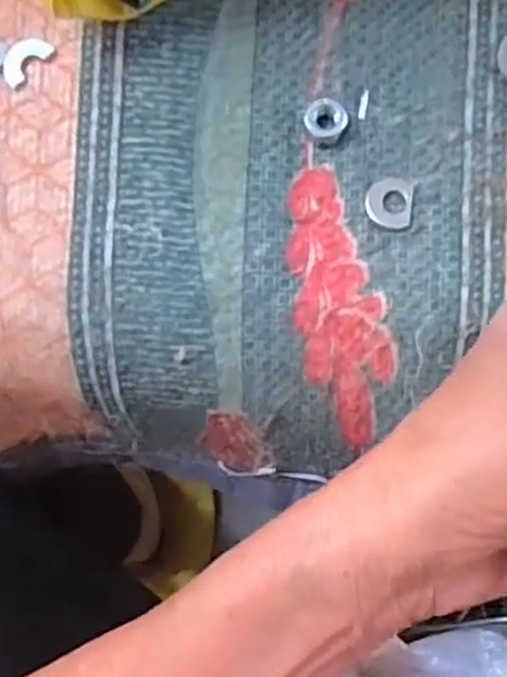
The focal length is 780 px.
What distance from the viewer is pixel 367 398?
0.850 ft

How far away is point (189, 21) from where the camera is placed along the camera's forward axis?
0.891ft

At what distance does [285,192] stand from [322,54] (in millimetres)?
47

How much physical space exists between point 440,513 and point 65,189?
15.9 cm

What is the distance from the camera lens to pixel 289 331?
0.841ft

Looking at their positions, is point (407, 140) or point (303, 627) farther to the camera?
point (407, 140)

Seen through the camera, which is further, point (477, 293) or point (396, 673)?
point (396, 673)

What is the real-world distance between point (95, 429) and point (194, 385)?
64 millimetres

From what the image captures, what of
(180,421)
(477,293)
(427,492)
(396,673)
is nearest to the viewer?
(427,492)

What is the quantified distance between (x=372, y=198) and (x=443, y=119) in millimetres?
36

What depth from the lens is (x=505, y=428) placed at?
0.192 meters

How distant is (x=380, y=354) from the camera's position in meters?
0.254

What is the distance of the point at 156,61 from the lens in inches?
10.63

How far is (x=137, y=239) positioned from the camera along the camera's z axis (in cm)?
25.9

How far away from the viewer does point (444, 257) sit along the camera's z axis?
0.254 metres

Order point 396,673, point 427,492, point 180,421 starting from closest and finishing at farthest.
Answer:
1. point 427,492
2. point 180,421
3. point 396,673

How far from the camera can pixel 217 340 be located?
0.258 meters

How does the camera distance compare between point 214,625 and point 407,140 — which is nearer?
point 214,625

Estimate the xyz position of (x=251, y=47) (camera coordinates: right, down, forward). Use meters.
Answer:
(0.000, -0.095, 0.272)

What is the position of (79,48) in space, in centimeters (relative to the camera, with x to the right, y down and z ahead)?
(-5.6, -9.3, 27.2)

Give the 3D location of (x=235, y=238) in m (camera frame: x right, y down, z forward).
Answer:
(-0.005, -0.032, 0.260)

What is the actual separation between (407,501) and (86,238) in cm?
13.4

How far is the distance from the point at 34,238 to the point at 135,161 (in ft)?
0.135
